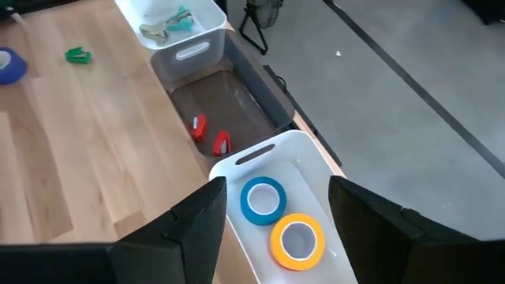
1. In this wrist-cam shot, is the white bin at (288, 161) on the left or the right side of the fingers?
Right.
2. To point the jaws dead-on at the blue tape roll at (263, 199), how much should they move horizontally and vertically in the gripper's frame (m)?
Left by 0.001 meters, then down by 0.138 meters.
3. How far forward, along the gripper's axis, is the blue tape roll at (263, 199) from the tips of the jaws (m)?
0.199 meters.
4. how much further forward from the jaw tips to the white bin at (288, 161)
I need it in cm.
25.1 centimeters.
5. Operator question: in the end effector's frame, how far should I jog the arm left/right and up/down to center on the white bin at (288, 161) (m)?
Right by 0.037 meters, then down by 0.104 meters.
